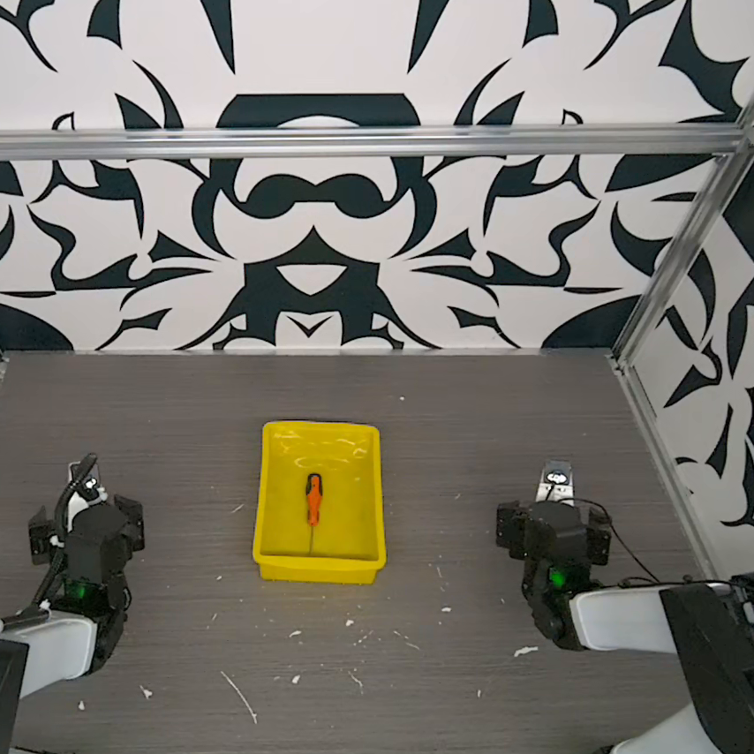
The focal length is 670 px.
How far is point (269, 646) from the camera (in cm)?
89.6
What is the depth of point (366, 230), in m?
1.086
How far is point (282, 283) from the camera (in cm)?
116.7
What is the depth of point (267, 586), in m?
0.948
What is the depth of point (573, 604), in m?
0.691
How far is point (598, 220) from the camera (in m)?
1.075
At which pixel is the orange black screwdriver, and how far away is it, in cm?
(314, 485), 102.7 cm
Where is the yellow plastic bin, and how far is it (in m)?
(345, 544), 0.990 m
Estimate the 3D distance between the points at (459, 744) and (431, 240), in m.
0.754
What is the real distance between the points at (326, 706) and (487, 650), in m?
0.229
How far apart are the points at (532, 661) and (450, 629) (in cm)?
11.0
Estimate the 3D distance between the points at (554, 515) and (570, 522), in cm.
2.1
